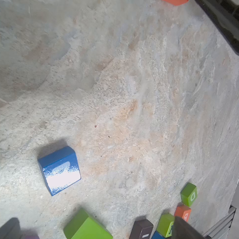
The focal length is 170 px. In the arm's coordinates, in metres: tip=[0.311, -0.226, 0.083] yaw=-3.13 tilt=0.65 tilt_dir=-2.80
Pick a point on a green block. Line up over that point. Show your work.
Green block: at (87, 231)
Going straight down, the gripper lands at: (59, 178)
Gap right in the picture ≈ 0.027 m
Gap up in the picture ≈ -0.069 m
Picture right, in the arm's axes = (cos(yaw), sin(yaw)) = (cos(-3.13), sin(-3.13)) = (-1.000, -0.012)
Picture up, in the arm's axes = (-sin(yaw), cos(yaw)) = (0.012, -1.000)
Move = gap right × picture right + gap up × picture up = 0.027 × (-1.000, -0.012) + (-0.069) × (0.012, -1.000) = (-0.028, 0.069) m
Goal = tip + move = (0.311, -0.226) + (-0.028, 0.069) = (0.283, -0.157) m
Distance to move = √((-0.028)² + 0.069²) = 0.074 m
Already lined up (within 0.02 m)? 0.074 ≥ 0.02, so no
